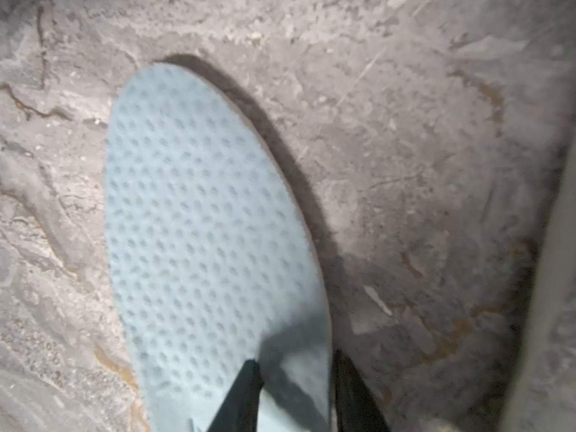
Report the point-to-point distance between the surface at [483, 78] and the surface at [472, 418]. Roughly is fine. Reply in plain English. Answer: Close to 4 in.
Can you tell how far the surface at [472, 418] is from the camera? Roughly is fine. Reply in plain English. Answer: Somewhere near 3 in.
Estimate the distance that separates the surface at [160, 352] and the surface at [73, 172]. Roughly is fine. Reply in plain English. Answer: ~3 in
